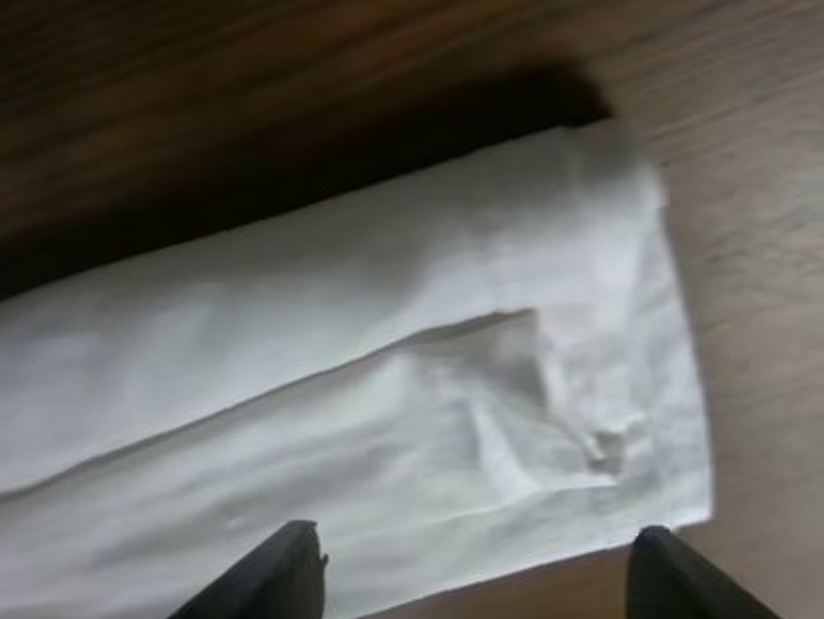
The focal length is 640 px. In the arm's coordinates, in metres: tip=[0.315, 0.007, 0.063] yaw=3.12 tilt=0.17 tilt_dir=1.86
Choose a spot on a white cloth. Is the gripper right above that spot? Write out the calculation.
White cloth: at (390, 364)
Where the gripper would land: (461, 327)
Error right in the image ≈ -0.017 m
Error up in the image ≈ -0.011 m
Image right, in the arm's axes = (cos(yaw), sin(yaw)) = (cos(3.12), sin(3.12)) = (-1.000, 0.022)
Image up, in the arm's axes = (-sin(yaw), cos(yaw)) = (-0.022, -1.000)
Move = error right * image right + error up * image up = -0.017 * (-1.000, 0.022) + (-0.011) * (-0.022, -1.000) = (0.017, 0.011) m
Target = tip + move = (0.315, 0.007) + (0.017, 0.011) = (0.332, 0.018) m
Length of the move = sqrt(0.017^2 + 0.011^2) = 0.02025 m
Lined up (within 0.02 m)? 0.02025 >= 0.02, so no
